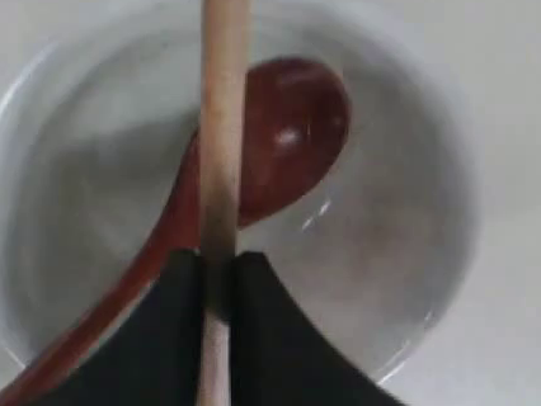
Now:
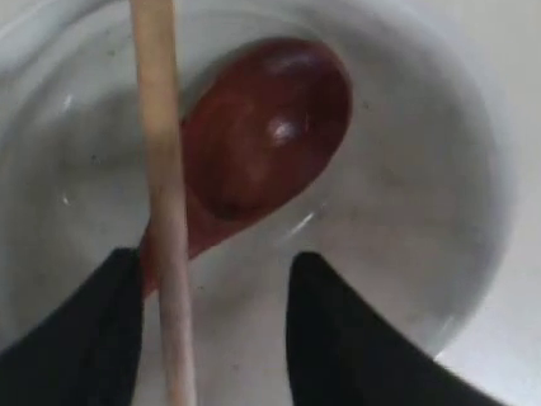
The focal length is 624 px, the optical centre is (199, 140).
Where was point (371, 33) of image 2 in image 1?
[367, 57]
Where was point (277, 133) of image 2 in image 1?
[282, 142]
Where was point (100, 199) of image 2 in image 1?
[122, 195]
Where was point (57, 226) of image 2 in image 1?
[83, 216]
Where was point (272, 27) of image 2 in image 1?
[283, 50]
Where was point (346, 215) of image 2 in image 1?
[341, 223]
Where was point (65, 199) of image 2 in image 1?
[91, 192]
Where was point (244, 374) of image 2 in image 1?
hidden
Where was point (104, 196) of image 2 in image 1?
[126, 192]
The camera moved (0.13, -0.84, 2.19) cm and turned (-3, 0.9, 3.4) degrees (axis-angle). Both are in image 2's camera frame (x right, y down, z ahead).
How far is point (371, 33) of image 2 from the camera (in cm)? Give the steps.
In image 1: (367, 57)
Lens distortion: small
With the camera's turn undone = (367, 57) rotated by (3, -0.9, -3.4) degrees = (352, 14)
Shift in x = 352 - 371 = -19 px
Pixels from centre = 352 - 199 = 153 px
Depth = (focal length * move right - pixels from centre * move ahead) / shift = (624 * 0.13 - 153 * 2.19) / (-19) = (81.12 - 335.07) / (-19) = -253.95 / (-19) = 13.4 cm
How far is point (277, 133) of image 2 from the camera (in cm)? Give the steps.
In image 1: (282, 142)
Lens distortion: small
With the camera's turn undone = (282, 142) rotated by (3, -0.9, -3.4) degrees = (271, 105)
Shift in y = 105 - 133 = -28 px
Pixels from centre = 105 - 140 = -35 px
Depth = (focal length * move down - pixels from centre * move ahead) / shift = (624 * (-0.84) - (-35) * 2.19) / (-28) = (-524.16 - (-76.65)) / (-28) = -447.51 / (-28) = 16.0 cm
